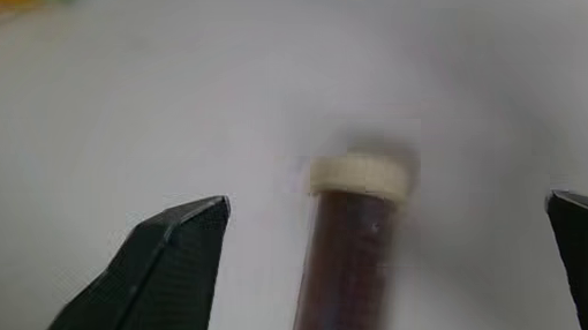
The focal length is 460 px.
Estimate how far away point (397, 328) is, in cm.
16.4
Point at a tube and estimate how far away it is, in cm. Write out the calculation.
Position in the image: (347, 289)
Opposite edges: (297, 297), (384, 309)
Span in the image = √((384 - 297)² + (309 - 297)²) = 88 px
Actual span ≈ 3.0 cm
Distance from the camera = focal length × actual span / span in the image = 460 × 3.0 / 88 = 15.7 cm
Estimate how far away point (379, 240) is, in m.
0.157
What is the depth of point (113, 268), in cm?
6.6
